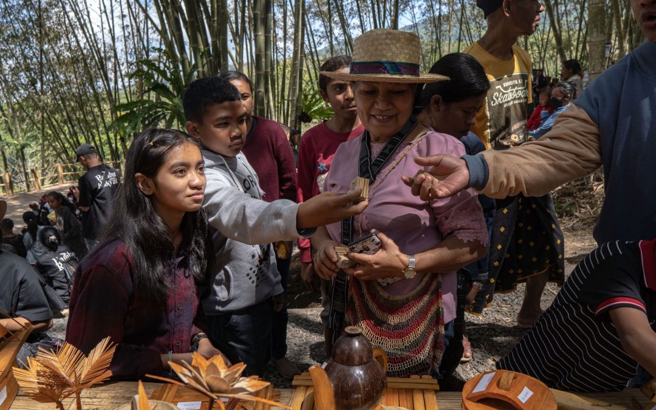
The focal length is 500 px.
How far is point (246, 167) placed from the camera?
6.81 ft

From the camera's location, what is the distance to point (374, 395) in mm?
1062

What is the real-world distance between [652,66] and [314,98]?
30.8ft

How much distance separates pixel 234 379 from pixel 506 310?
306 centimetres

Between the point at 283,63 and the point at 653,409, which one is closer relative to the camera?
the point at 653,409

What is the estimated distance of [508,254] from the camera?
266cm

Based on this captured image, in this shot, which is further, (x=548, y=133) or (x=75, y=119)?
(x=75, y=119)

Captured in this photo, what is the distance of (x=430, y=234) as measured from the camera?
5.14 ft

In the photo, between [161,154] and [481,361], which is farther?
[481,361]

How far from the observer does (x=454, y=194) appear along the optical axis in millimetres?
1417

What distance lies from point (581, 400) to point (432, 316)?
480mm

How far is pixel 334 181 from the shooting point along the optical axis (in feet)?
5.42

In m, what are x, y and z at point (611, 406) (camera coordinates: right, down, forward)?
(0.65, 0.46, 1.15)

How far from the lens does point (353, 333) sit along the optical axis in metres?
1.08

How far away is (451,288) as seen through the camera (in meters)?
1.61

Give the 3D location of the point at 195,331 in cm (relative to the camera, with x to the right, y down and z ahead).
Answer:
(-44, 42, 166)

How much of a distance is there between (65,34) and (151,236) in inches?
565

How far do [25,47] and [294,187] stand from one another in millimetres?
14095

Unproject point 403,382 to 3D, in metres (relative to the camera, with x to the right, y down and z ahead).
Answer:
(0.19, 0.46, 1.29)

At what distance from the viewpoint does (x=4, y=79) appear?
15695mm

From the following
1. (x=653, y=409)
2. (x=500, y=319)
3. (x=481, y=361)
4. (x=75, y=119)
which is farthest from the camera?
(x=75, y=119)

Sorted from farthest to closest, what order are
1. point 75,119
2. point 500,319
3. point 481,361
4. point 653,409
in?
point 75,119 → point 500,319 → point 481,361 → point 653,409

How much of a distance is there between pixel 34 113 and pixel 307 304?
17.9m
